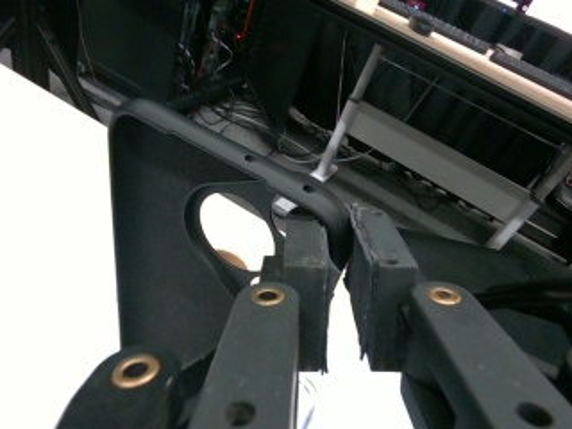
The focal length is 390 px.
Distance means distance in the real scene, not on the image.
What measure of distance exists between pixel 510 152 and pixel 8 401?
73.76 inches

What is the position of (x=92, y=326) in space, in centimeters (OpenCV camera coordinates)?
(-11.4, 6.6, 23.2)

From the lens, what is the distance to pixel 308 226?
0.096 metres

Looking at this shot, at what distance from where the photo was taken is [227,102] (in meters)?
1.984

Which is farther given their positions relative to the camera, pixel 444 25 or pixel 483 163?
pixel 483 163

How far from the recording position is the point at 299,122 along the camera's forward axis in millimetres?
1998

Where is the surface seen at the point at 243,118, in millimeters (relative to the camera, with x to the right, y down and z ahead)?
(-204, -471, 1919)

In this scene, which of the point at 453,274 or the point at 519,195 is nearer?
the point at 453,274

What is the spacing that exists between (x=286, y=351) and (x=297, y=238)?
0.035 meters

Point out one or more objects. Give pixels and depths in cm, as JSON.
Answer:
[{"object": "case", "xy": [147, 233], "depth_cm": 14.4}]

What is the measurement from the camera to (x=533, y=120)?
0.771 metres

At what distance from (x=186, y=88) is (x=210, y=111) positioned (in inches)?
7.07

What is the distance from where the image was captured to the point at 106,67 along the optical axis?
1.554 meters

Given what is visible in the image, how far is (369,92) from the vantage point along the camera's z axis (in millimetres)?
1734

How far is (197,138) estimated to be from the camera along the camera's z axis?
0.104 m

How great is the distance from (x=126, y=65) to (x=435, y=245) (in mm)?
1344

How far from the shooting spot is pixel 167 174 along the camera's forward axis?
0.122m

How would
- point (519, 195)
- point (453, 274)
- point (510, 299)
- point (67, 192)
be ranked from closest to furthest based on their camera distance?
point (67, 192) → point (510, 299) → point (453, 274) → point (519, 195)
